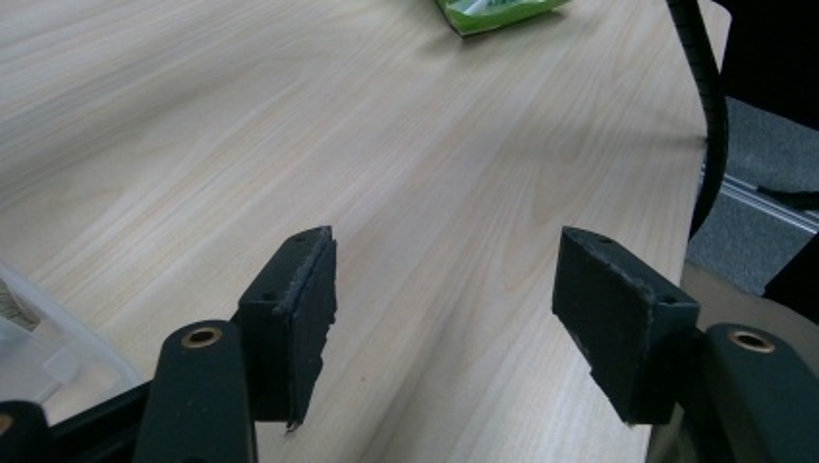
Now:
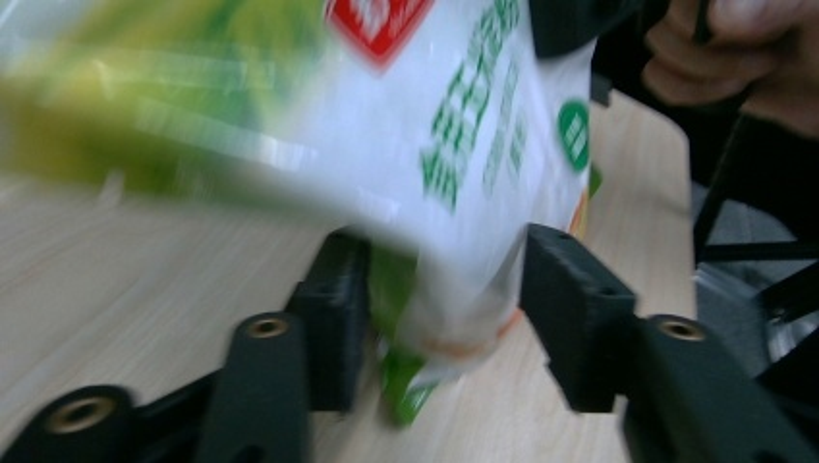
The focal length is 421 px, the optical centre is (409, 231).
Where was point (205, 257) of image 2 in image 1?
[333, 72]
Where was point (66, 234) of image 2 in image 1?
[254, 58]
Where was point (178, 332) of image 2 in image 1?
[321, 104]
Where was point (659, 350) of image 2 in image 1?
on the gripper
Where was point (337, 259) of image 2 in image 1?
on the gripper
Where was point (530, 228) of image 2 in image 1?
on the gripper
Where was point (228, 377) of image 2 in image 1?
on the gripper
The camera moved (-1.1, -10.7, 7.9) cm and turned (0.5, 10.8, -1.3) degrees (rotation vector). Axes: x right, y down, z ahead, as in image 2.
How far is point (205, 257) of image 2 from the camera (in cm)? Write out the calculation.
Match in image 1: (333, 72)
Lens distortion: small
Corrected for the turn = (333, 72) rotated by (-0.5, -10.8, 1.3) degrees = (251, 65)
Shift in y = 65 - 257 = -192 px
Pixels from centre = 65 - 231 = -166 px
Depth = (focal length * move down - pixels from centre * move ahead) / shift = (421 * (-10.7) - (-166) * 7.9) / (-192) = (-4504.7 - (-1311.4)) / (-192) = -3193.3 / (-192) = 16.6 cm
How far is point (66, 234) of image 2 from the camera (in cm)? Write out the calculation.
Match in image 1: (254, 58)
Lens distortion: small
Corrected for the turn = (254, 58) rotated by (-0.5, -10.8, 1.3) degrees = (161, 42)
Shift in y = 42 - 234 = -192 px
Pixels from centre = 42 - 231 = -189 px
Depth = (focal length * move down - pixels from centre * move ahead) / shift = (421 * (-10.7) - (-189) * 7.9) / (-192) = (-4504.7 - (-1493.1)) / (-192) = -3011.6 / (-192) = 15.7 cm
